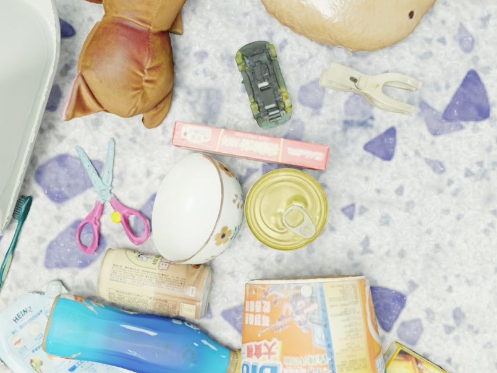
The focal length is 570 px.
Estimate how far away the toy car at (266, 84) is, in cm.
59.5
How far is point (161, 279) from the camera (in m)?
0.577
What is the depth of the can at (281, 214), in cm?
56.4
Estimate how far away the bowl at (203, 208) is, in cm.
58.6
